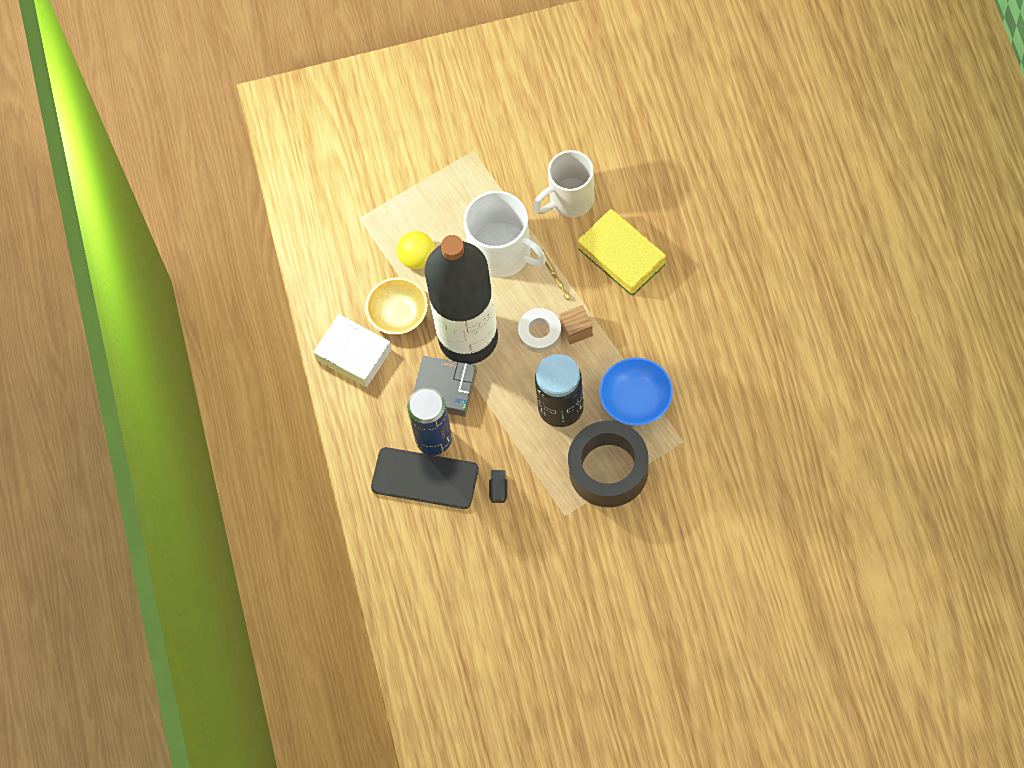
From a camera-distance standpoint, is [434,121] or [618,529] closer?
[618,529]

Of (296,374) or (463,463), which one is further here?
(296,374)

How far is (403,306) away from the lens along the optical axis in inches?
141.68

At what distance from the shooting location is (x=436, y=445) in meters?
3.474

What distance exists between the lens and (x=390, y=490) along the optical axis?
11.439ft

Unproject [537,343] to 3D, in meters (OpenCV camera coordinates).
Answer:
(0.037, -0.059, 3.549)

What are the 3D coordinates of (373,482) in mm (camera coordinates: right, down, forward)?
(-197, 140, 3493)

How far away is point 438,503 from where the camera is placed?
3.477 meters

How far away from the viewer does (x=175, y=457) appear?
11.822 ft

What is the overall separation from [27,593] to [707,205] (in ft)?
4.447

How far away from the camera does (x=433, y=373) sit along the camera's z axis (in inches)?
139.08

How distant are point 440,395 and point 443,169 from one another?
0.440 m

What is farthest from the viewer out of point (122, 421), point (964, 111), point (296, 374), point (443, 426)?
point (296, 374)

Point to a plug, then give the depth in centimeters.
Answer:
(498,486), 347.1 centimeters

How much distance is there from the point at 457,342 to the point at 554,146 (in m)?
0.386

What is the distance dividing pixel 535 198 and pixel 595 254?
0.144 metres

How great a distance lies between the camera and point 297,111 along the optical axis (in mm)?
3736

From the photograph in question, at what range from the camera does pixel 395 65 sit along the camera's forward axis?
375.8cm
